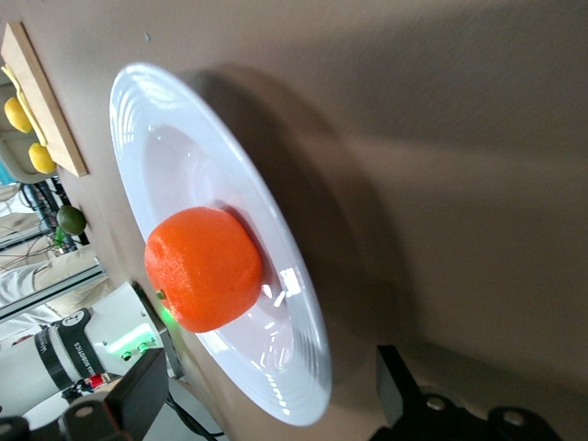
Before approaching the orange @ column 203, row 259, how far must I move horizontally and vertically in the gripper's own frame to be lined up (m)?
left: 0.038 m / up: 0.036 m

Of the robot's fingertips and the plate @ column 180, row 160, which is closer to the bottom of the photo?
the robot's fingertips

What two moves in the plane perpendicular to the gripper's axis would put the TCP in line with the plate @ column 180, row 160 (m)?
left: 0.062 m / up: 0.091 m

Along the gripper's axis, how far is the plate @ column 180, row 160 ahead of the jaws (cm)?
7.3 cm

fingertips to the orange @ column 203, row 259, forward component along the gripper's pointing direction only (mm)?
31 mm

